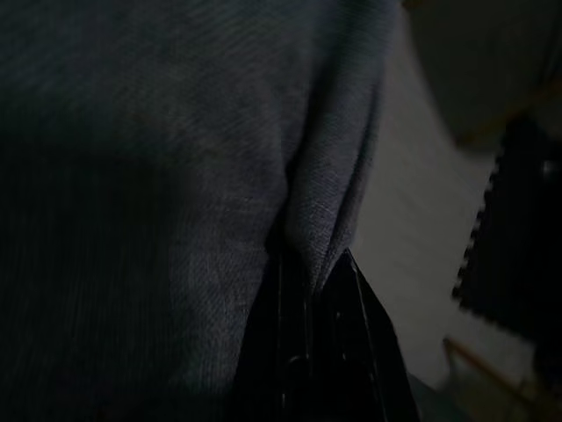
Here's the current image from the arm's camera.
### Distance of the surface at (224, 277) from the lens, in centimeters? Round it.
About 8 centimeters from the camera.

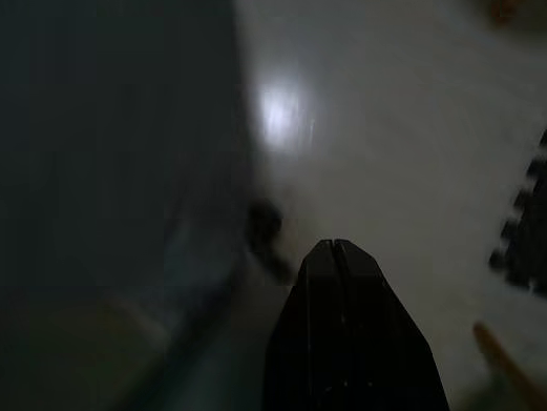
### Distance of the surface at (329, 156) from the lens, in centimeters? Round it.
About 66 centimeters from the camera.

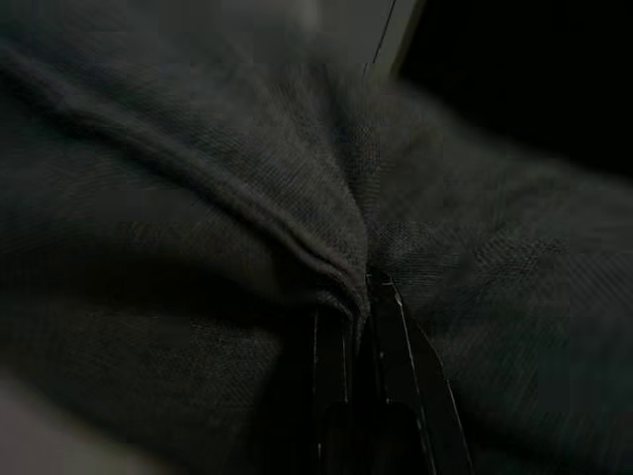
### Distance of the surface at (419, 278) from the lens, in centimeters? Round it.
About 9 centimeters from the camera.

